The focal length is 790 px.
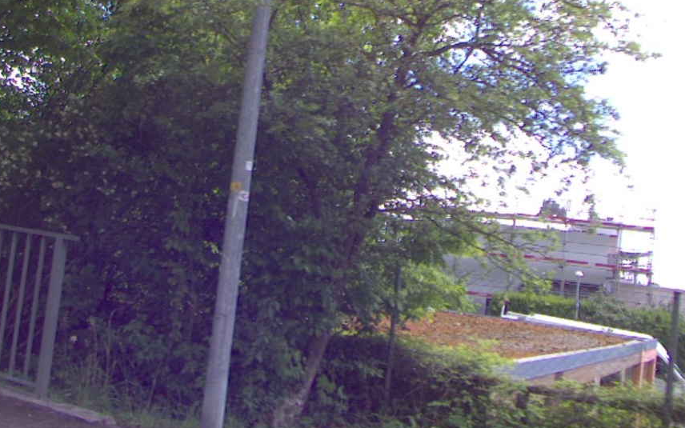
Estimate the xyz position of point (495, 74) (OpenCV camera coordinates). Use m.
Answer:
(1.20, -1.07, 6.43)

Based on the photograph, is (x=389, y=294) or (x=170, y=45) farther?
(x=389, y=294)

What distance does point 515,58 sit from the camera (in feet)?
17.5

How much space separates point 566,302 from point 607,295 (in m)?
8.36

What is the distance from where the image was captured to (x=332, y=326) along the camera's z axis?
606cm

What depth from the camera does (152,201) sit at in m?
6.48

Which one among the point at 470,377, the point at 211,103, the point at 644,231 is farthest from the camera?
the point at 644,231

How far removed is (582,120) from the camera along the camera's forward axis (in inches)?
238

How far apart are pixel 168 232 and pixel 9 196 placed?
5.24ft

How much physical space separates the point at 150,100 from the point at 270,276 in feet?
6.16

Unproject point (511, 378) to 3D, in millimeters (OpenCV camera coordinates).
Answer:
(1416, 1341, 6818)

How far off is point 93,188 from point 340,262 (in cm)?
216

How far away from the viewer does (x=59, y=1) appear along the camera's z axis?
6.83 metres

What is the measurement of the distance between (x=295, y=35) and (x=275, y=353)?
238 cm

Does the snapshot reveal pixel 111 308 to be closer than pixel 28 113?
Yes

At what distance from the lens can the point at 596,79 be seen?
5605 mm

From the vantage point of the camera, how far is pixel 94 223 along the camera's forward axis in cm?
668

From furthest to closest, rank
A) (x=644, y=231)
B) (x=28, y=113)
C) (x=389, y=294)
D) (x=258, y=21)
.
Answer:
(x=644, y=231) → (x=28, y=113) → (x=389, y=294) → (x=258, y=21)

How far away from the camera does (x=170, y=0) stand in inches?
179

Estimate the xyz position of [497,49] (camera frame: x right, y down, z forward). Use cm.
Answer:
(109, -113, 578)

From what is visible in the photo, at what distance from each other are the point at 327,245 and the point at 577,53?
221 cm

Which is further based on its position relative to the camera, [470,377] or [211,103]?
[470,377]

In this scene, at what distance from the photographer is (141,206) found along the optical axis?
6.40m
